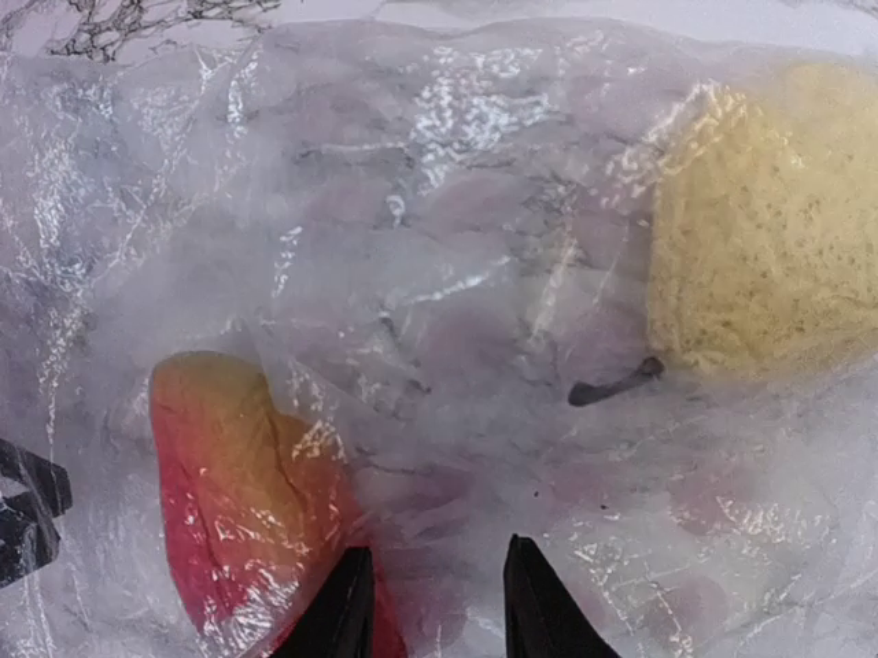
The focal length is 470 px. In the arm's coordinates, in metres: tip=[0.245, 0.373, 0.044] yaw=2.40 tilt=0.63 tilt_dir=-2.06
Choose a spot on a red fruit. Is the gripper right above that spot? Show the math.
Red fruit: pixel (261, 510)
Where the gripper would land: (457, 523)
Error right in the picture ~ -0.044 m
Error up in the picture ~ 0.008 m
Picture right, in the arm's axes = (cos(yaw), sin(yaw)) = (cos(2.40), sin(2.40)) = (-0.737, 0.675)
Picture up, in the arm's axes = (-sin(yaw), cos(yaw)) = (-0.675, -0.737)
Move = error right * picture right + error up * picture up = -0.044 * (-0.737, 0.675) + 0.008 * (-0.675, -0.737) = (0.027, -0.036) m
Target = tip + move = (0.245, 0.373) + (0.027, -0.036) = (0.272, 0.337) m
Length of the move = sqrt(0.027**2 + (-0.036)**2) = 0.045 m
Lined up (within 0.02 m)? 0.045 >= 0.02, so no
